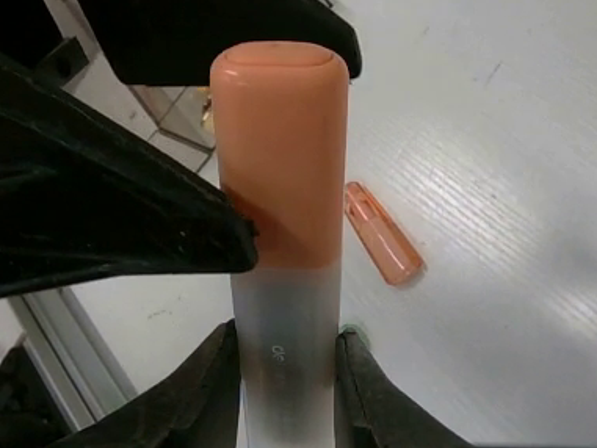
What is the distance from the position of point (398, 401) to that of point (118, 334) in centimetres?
50.3

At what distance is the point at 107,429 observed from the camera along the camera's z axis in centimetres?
8.4

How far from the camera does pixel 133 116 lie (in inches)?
23.56

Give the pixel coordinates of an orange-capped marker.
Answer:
[279, 157]

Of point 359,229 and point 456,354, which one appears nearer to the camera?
point 456,354

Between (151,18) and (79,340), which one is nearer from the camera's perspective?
(151,18)

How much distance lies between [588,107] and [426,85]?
11.0 cm

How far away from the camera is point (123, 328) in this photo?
55.6 cm

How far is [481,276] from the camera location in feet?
1.28

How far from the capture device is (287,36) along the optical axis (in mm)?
146

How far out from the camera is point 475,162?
40.9cm

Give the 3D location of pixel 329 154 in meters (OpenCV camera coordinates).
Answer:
(0.005, -0.012, 0.108)

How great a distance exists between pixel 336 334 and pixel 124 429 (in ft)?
0.20

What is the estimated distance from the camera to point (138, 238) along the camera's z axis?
0.11 meters

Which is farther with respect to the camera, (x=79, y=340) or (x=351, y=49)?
(x=79, y=340)

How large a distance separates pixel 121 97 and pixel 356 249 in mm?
309

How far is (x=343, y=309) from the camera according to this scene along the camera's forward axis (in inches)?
17.31

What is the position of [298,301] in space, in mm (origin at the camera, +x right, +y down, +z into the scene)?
(0, 16, 124)
